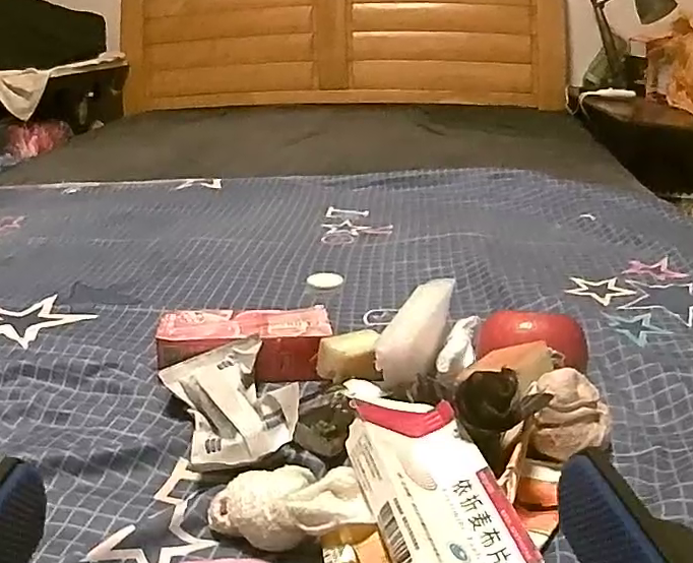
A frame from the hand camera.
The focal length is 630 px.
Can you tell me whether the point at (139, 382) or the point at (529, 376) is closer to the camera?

The point at (529, 376)

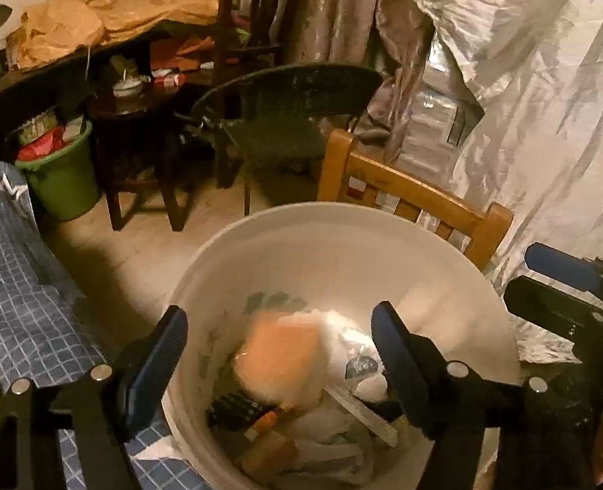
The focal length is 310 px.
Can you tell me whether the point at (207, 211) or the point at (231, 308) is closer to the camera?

The point at (231, 308)

